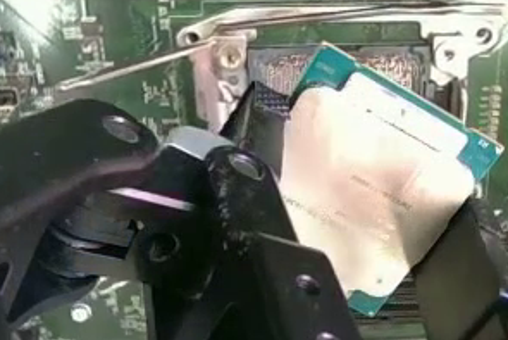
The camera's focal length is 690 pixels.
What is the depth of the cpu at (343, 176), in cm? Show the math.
Real size ≈ 4.0 cm
Edge pixels: (283, 140), (439, 235)
Apparent size = √((439 - 283)² + (235 - 140)²) = 183 px
Distance = focal length × real size / apparent size = 690 × 4.0 / 183 = 15.1 cm
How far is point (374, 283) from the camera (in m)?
0.162
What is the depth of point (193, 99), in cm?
23.0
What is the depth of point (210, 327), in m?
0.096
